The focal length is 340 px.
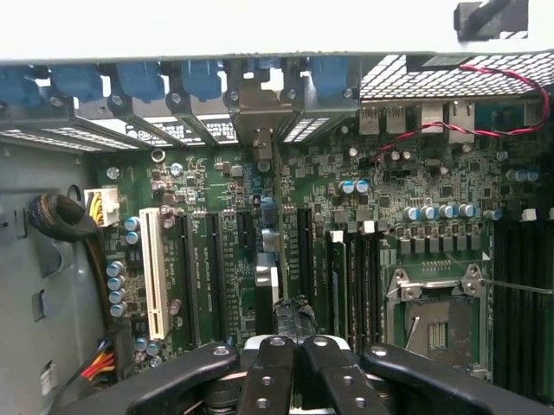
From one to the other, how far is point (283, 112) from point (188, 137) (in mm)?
111

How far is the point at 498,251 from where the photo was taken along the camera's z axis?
0.810 ft

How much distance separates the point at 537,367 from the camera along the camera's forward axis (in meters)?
0.254

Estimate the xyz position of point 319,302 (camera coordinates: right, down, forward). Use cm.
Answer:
(3.1, 6.4, 24.0)

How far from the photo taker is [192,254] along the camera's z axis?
231 millimetres

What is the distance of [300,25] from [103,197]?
0.171 metres

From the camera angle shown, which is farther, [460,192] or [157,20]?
[460,192]

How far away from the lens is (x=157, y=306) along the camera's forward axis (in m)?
0.221

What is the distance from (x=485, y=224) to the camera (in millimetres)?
245

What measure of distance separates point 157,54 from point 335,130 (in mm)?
165

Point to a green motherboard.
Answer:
(260, 216)

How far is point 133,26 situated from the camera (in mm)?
77

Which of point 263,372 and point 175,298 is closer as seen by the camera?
point 263,372

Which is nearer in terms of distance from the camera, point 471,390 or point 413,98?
point 471,390

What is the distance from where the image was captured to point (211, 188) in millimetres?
231

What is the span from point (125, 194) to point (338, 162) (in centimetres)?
14.5

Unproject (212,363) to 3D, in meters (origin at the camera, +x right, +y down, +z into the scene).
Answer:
(-0.018, 0.042, 0.094)

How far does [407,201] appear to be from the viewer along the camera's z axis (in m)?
0.240
